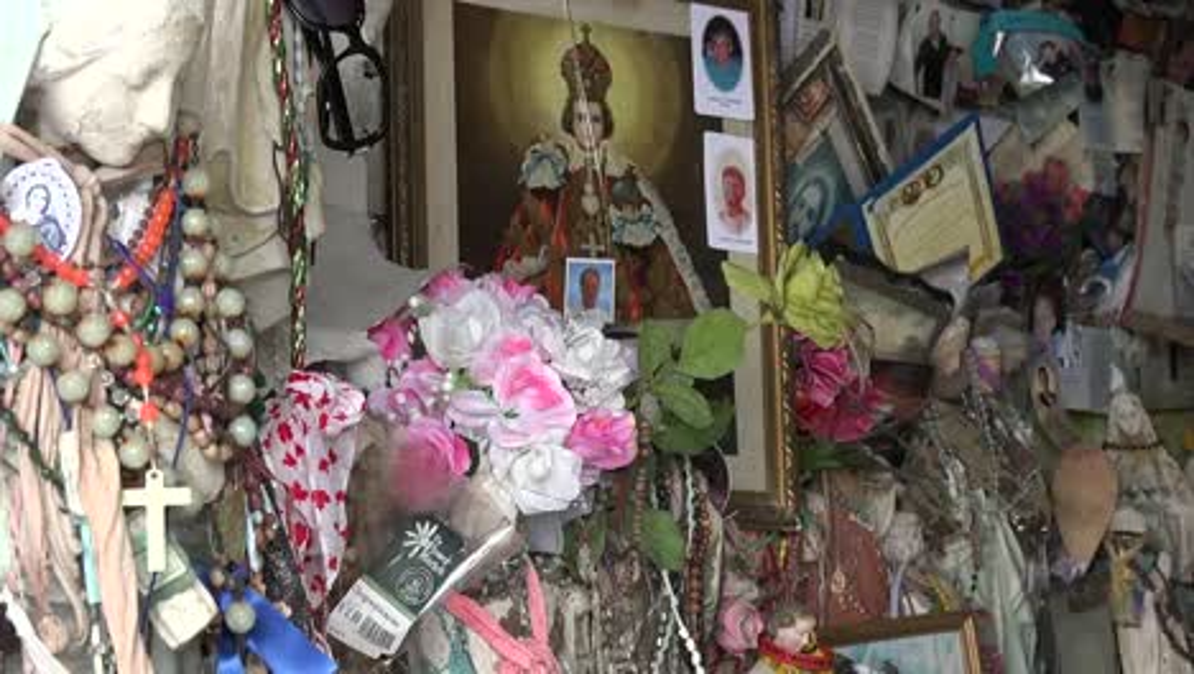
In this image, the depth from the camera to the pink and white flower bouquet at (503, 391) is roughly 99.5in.
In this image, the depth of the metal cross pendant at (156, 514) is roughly 82.0in.
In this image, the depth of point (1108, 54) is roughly 153.6in.
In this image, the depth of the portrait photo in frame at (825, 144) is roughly 133.4in.
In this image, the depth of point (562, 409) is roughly 99.5in.
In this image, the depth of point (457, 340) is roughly 100.6in.
